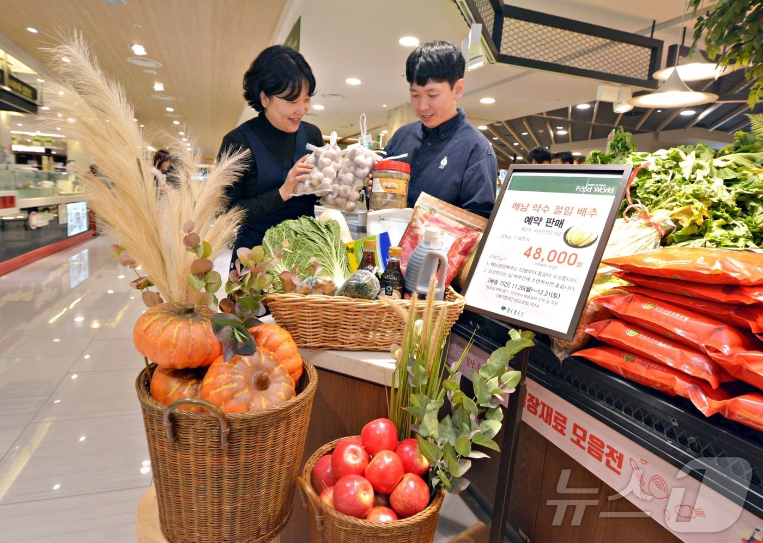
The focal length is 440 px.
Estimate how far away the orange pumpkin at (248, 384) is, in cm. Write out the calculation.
Endpoints: (200, 397), (290, 376)
Real span ≈ 19.0 cm
Span in pixels = √((290 - 200)² + (397 - 376)²) = 92 px
Depth = focal length × real span / span in pixels = 440 × 19.0 / 92 = 90.9 cm
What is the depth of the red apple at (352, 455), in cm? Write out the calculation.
Endpoints: (350, 437), (350, 474)
Real span ≈ 8.2 cm
Span in pixels = 474 - 437 = 37 px
Depth = focal length × real span / span in pixels = 440 × 8.2 / 37 = 97.5 cm
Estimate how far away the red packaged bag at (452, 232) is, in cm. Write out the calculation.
Endpoints: (434, 197), (403, 269)
Real span ≈ 24.2 cm
Span in pixels = √((434 - 403)² + (269 - 197)²) = 78 px
Depth = focal length × real span / span in pixels = 440 × 24.2 / 78 = 136.5 cm
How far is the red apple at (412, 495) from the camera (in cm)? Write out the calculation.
Endpoints: (423, 480), (397, 515)
Real span ≈ 9.0 cm
Span in pixels = √((423 - 397)² + (515 - 480)²) = 44 px
Depth = focal length × real span / span in pixels = 440 × 9.0 / 44 = 90.0 cm
